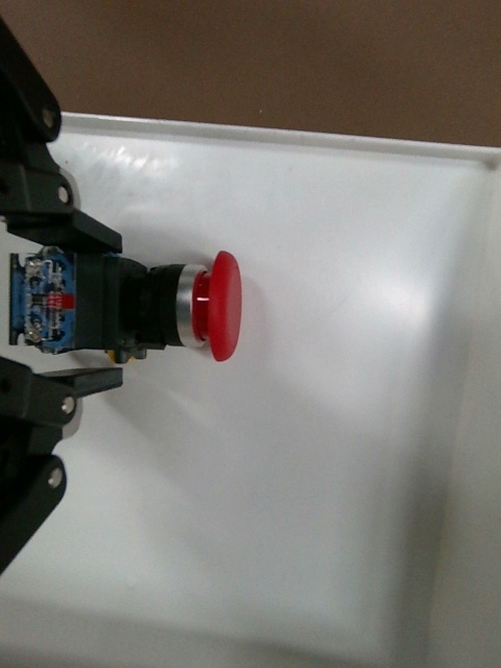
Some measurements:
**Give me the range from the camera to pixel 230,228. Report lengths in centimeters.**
16.2

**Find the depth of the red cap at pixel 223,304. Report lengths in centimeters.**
13.3

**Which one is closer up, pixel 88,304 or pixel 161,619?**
pixel 88,304

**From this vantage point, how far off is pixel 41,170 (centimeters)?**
10.6

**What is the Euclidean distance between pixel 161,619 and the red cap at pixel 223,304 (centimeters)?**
14.3

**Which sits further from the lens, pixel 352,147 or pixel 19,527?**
pixel 352,147

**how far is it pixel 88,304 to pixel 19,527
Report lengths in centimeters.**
6.9

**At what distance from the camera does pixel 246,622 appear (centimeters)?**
17.1

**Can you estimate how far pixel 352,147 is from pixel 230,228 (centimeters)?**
5.6

